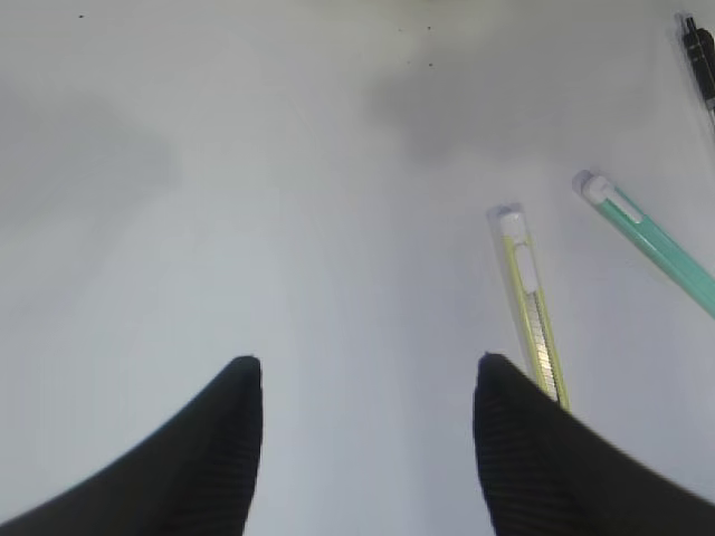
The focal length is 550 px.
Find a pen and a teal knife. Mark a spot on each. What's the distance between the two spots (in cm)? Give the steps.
Pen: pixel (701, 50), depth ≈ 33.6 cm
Teal knife: pixel (654, 239), depth ≈ 33.3 cm
Offset across the image ≈ 11.9 cm
Depth offset = 33.6 - 33.3 = 0.3 cm
Total distance = √(offset across the image² + depth offset²) = √(11.9² + 0.3²) = 11.9 cm
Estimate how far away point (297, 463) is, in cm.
32.0
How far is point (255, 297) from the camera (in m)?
0.317
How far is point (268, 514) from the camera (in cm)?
31.8
